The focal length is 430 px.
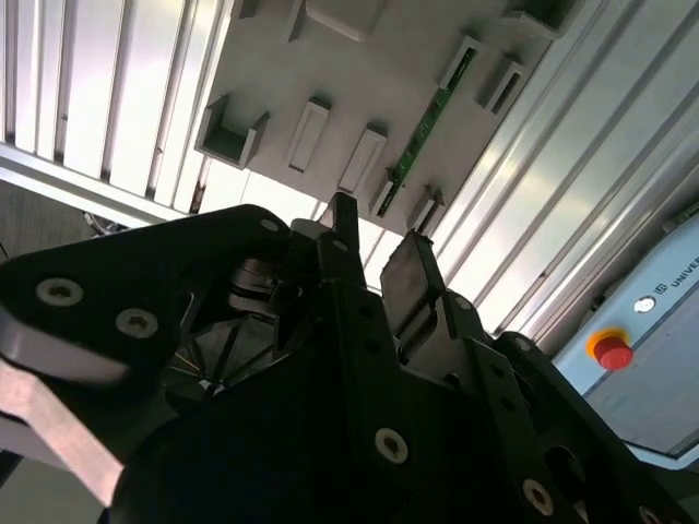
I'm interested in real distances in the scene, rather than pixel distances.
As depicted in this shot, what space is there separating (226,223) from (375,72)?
245 mm

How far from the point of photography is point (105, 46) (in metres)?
0.317

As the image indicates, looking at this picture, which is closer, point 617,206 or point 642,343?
point 617,206

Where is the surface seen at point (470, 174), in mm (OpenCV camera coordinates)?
(100, -69, 354)

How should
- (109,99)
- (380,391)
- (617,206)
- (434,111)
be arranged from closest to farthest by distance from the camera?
(380,391) → (434,111) → (109,99) → (617,206)

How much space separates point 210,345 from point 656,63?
4.813 feet

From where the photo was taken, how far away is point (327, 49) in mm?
304

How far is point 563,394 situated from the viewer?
10.6cm

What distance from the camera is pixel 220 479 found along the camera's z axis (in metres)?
0.058

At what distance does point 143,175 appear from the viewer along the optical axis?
0.370 meters

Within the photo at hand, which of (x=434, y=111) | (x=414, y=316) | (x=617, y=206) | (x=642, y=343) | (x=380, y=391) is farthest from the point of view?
(x=642, y=343)

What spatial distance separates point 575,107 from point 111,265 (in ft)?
1.131

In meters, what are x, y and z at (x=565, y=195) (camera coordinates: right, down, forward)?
(0.182, -0.053, 0.360)

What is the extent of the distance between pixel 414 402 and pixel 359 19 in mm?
154

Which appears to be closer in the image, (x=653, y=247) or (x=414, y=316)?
(x=414, y=316)

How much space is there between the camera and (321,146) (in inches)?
13.38

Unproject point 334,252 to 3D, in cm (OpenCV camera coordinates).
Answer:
(-0.4, -0.2, 11.6)

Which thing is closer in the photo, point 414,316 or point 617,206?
point 414,316

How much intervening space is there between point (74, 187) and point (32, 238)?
49.92 inches

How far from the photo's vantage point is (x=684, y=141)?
1.090 ft

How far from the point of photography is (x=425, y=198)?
0.348 meters

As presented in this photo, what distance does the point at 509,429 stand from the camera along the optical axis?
0.080 m

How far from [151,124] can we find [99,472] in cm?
34.0
